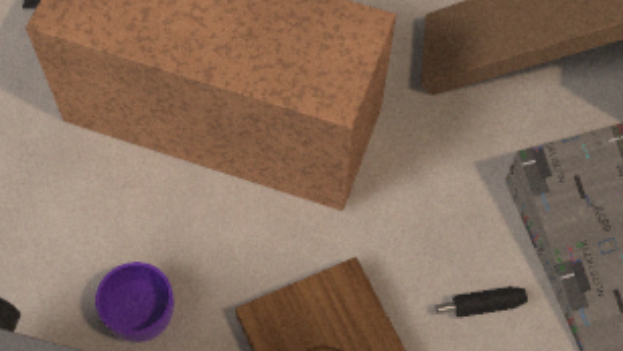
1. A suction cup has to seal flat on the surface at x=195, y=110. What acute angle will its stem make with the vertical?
approx. 90°
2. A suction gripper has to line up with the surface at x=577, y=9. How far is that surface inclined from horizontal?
approx. 38°
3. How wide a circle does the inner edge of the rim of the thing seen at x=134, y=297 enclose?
approx. 0.036 metres
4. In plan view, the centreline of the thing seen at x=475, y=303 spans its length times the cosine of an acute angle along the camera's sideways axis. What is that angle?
approx. 10°
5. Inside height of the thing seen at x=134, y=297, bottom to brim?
approx. 0.016 metres
